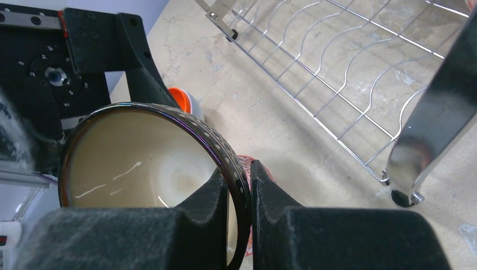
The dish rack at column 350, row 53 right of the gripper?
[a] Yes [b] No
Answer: a
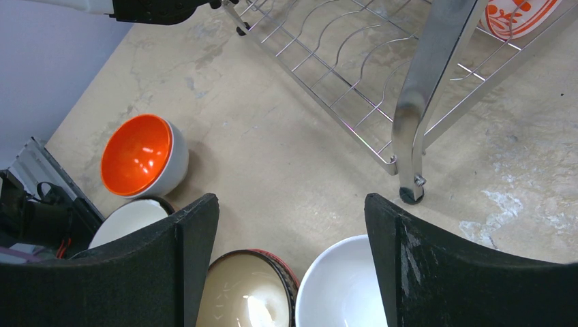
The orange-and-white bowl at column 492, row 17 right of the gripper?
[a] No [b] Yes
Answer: b
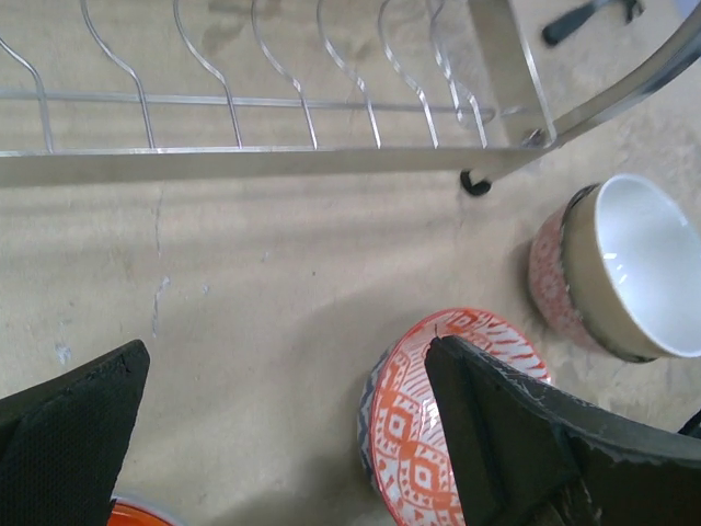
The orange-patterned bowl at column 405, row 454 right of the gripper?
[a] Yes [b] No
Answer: a
